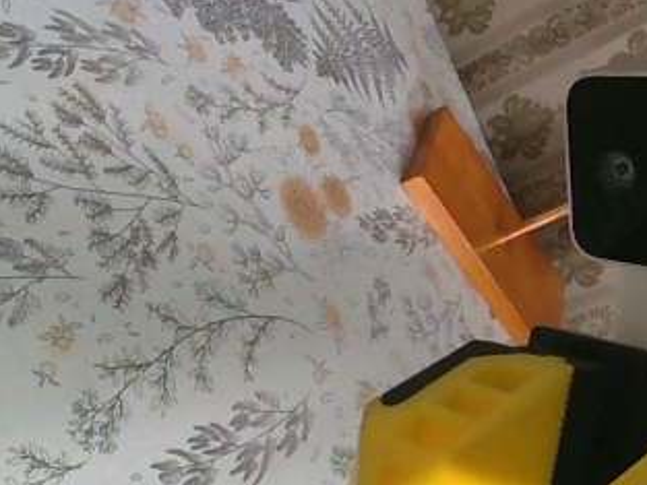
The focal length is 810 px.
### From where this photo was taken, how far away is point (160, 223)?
37.5 centimetres

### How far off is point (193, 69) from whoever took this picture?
44.2 centimetres

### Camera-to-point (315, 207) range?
48.2 centimetres

